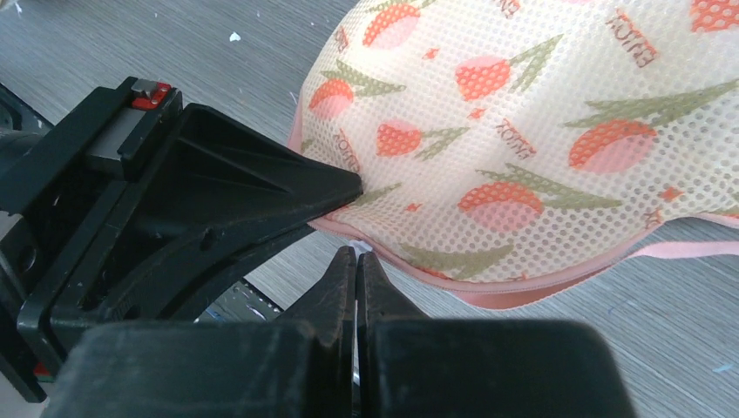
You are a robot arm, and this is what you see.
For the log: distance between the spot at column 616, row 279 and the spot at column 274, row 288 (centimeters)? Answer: 25.9 centimeters
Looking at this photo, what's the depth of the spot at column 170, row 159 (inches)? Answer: 5.3 inches
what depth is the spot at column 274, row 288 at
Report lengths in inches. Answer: 13.3 inches
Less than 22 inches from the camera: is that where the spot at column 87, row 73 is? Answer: yes
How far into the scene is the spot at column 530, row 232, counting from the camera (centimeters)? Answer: 14.5 centimeters
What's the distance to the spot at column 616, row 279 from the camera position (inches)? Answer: 8.5 inches
